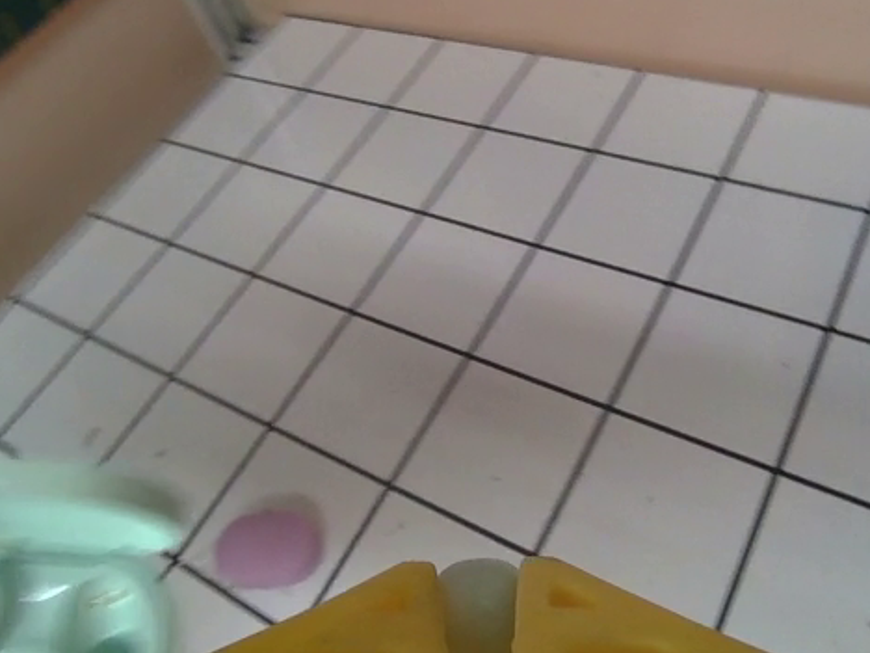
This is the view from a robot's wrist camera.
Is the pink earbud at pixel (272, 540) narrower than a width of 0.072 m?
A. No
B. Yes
B. Yes
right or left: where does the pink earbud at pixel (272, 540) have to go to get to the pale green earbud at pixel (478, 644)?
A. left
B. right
B. right
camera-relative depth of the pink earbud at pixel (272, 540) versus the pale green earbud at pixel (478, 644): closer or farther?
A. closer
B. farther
B. farther
